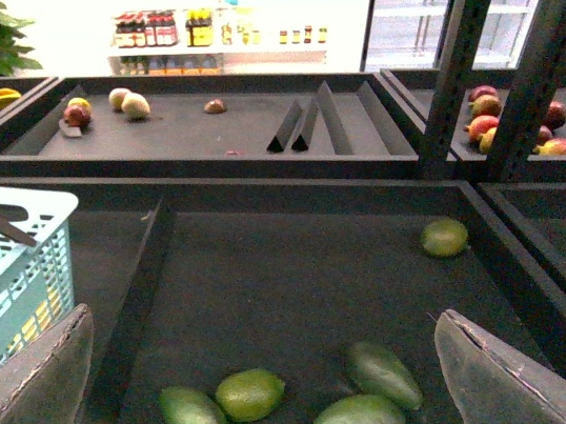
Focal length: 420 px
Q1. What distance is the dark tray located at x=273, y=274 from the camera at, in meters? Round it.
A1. roughly 0.74m

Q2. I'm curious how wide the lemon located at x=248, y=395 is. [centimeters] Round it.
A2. roughly 7cm

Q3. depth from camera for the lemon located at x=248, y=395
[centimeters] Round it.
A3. roughly 49cm

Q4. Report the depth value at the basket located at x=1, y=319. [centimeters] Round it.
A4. roughly 45cm

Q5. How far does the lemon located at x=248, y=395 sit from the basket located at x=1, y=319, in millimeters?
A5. roughly 288mm

